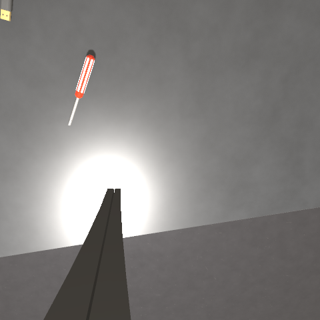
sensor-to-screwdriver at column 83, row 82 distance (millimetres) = 361
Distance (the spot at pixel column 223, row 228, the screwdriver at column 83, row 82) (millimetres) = 1118
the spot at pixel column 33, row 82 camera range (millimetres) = 364
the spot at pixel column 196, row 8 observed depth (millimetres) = 358
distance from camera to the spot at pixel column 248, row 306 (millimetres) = 1499
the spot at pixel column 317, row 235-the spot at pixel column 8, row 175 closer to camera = spot at pixel column 8, row 175
